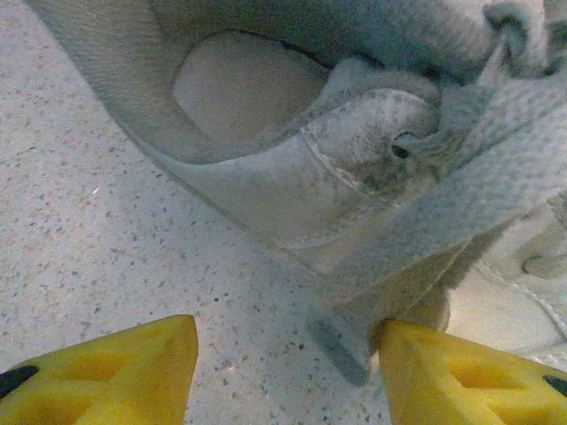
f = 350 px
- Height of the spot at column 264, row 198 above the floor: 0.088 m.
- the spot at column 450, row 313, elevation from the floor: 0.065 m.
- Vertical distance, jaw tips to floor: 0.062 m.
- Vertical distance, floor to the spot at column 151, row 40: 0.093 m.
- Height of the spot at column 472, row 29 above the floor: 0.111 m.
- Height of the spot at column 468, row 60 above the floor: 0.108 m.
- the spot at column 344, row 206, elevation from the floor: 0.091 m.
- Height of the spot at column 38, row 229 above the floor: 0.000 m.
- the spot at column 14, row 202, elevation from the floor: 0.000 m.
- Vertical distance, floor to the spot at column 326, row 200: 0.092 m.
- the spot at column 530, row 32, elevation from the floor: 0.112 m.
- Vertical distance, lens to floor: 0.159 m.
